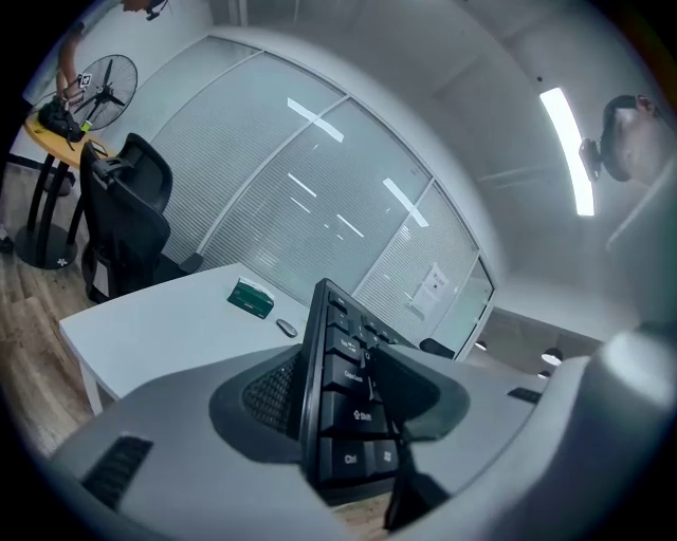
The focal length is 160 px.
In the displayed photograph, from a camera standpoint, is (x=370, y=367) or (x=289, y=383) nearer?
(x=289, y=383)

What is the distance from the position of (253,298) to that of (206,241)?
2.572ft

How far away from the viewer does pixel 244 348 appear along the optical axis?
14.18 inches

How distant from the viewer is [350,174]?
3.637 ft

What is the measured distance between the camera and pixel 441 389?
46 millimetres

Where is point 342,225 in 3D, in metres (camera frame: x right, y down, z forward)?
(0.017, -0.322, 1.151)

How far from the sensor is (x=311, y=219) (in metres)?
1.086

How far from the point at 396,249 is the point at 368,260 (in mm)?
271

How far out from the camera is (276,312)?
0.724m

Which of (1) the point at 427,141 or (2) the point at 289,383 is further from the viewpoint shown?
(1) the point at 427,141

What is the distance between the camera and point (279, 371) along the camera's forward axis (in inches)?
2.61

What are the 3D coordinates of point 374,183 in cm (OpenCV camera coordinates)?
(28.0, -68.7, 117.0)

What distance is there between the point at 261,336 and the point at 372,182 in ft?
4.124

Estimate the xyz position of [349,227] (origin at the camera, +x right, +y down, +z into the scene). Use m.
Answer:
(0.073, -0.310, 1.168)

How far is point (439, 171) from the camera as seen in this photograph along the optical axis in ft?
4.430

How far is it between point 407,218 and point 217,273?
1.403 metres

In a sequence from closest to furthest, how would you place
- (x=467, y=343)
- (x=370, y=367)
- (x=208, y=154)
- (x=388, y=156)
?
(x=370, y=367)
(x=208, y=154)
(x=388, y=156)
(x=467, y=343)

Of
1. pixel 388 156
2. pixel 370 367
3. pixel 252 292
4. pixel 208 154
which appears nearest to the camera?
pixel 370 367

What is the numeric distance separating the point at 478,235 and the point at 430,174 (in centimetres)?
107.2

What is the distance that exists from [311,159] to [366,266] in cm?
91.8

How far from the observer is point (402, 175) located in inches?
48.22

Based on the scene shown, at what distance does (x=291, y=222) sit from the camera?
105.4 centimetres

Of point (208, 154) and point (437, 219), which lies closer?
point (208, 154)
